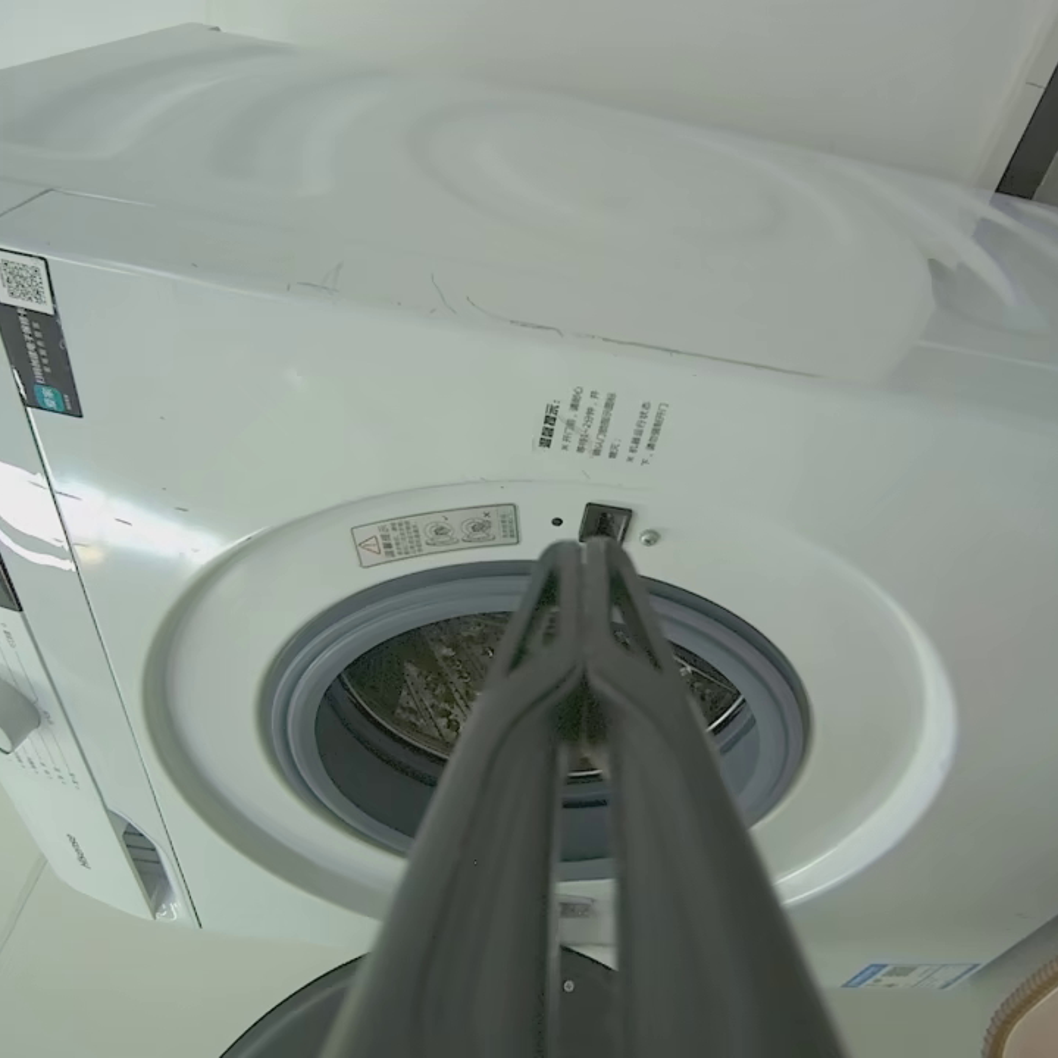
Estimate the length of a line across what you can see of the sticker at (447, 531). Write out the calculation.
Real size ≈ 8.0 cm
Opposite edges: (355, 546), (516, 521)
Apparent size = √((516 - 355)² + (546 - 521)²) = 163 px
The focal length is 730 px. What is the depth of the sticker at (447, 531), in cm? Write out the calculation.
Depth = focal length × real size / apparent size = 730 × 8.0 / 163 = 35.8 cm
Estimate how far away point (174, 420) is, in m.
0.285
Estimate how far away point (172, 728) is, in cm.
44.0
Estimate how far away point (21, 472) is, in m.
0.304
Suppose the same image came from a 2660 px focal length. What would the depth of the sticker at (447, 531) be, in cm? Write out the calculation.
Depth = focal length × real size / apparent size = 2660 × 8.0 / 163 = 130.6 cm
